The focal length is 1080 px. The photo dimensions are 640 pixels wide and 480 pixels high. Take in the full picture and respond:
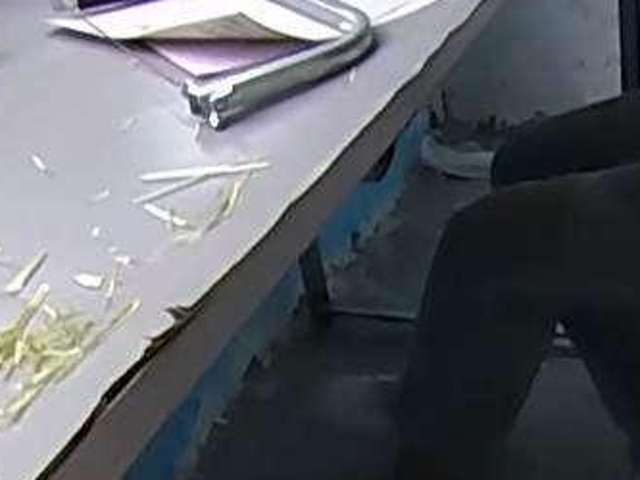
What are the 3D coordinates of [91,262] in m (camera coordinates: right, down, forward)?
(-0.104, 0.010, 0.500)

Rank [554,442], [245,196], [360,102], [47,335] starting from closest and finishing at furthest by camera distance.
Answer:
[47,335]
[245,196]
[360,102]
[554,442]

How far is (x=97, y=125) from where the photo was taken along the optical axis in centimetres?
66.6

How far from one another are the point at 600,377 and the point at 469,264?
0.38 m

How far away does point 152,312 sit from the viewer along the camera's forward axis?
17.04 inches

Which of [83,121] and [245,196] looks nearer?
[245,196]

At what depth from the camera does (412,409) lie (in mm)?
1467

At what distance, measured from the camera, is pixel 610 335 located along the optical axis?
1.27 meters

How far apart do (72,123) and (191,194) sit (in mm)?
161

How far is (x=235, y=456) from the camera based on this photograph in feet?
5.10

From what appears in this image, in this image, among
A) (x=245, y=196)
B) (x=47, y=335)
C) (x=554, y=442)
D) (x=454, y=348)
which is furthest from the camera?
(x=554, y=442)

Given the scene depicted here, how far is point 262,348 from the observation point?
185.1 cm

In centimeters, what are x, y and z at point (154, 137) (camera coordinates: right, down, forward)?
(-9.6, -6.0, 63.2)

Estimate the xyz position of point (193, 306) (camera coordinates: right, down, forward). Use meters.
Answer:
(-0.049, 0.026, 0.425)

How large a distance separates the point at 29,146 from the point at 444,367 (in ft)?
2.59

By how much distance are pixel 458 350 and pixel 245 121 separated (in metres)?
0.72

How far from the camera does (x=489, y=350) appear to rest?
4.161 ft

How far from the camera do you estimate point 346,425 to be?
1.53 meters

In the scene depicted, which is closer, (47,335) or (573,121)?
(47,335)

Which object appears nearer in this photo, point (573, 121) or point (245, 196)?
point (245, 196)

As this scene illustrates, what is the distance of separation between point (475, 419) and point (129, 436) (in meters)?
1.09

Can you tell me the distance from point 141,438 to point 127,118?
32.3 cm

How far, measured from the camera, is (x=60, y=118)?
68.9 centimetres
